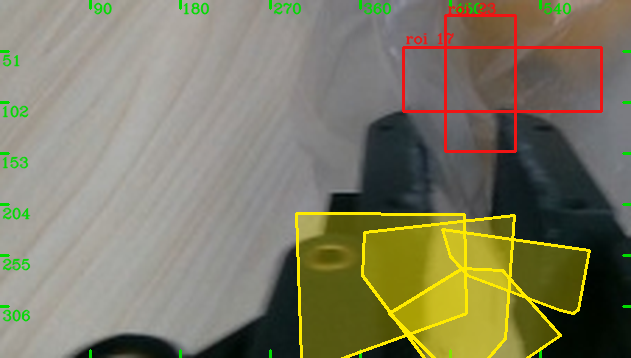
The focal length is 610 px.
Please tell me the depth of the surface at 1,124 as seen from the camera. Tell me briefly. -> 27.9 cm.
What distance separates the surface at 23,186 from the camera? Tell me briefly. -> Looks like 26.5 cm.
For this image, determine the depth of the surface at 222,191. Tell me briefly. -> The depth is 25.1 cm.
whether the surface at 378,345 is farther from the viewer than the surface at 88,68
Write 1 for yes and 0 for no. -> 0
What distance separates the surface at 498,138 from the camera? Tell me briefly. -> Looks like 10.4 cm.
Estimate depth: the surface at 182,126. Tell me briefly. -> About 26.6 cm from the camera.
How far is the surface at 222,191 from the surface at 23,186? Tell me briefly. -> They're about 8.2 cm apart.
